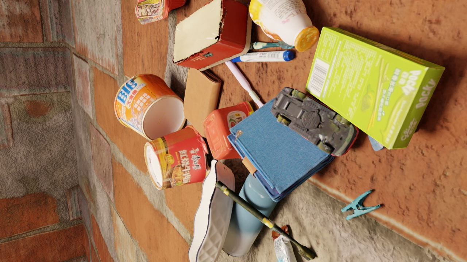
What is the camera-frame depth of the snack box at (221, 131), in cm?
57.9
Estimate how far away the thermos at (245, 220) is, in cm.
56.9
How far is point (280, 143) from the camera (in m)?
0.46
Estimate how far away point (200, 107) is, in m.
0.69
